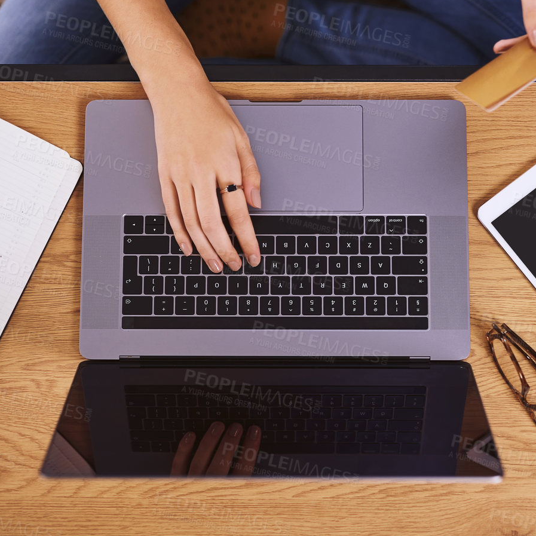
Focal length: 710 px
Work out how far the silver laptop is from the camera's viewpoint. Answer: About 0.625 meters
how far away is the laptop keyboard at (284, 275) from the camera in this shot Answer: About 0.620 meters
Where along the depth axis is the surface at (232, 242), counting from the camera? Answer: About 0.633 meters
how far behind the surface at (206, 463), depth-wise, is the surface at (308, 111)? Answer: About 0.087 meters
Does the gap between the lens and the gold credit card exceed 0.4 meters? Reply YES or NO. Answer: YES
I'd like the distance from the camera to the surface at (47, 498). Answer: About 0.609 meters
